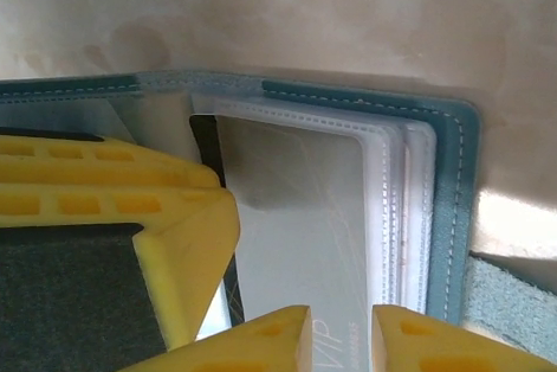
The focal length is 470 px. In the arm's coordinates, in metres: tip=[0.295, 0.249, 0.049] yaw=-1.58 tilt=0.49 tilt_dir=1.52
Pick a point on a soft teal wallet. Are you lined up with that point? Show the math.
Soft teal wallet: pixel (474, 290)
Going straight down, the gripper lands at: (397, 247)
Gap right in the picture ≈ 0.019 m
Gap up in the picture ≈ -0.014 m
Picture right, in the arm's axes = (cos(yaw), sin(yaw)) = (cos(-1.58), sin(-1.58)) = (-0.009, -1.000)
Picture up, in the arm's axes = (-sin(yaw), cos(yaw)) = (1.000, -0.009)
Move = gap right × picture right + gap up × picture up = 0.019 × (-0.009, -1.000) + (-0.014) × (1.000, -0.009) = (-0.014, -0.019) m
Target = tip + move = (0.295, 0.249) + (-0.014, -0.019) = (0.281, 0.230) m
Length of the move = √((-0.014)² + (-0.019)²) = 0.024 m
Lined up (within 0.02 m)? 0.024 ≥ 0.02, so no
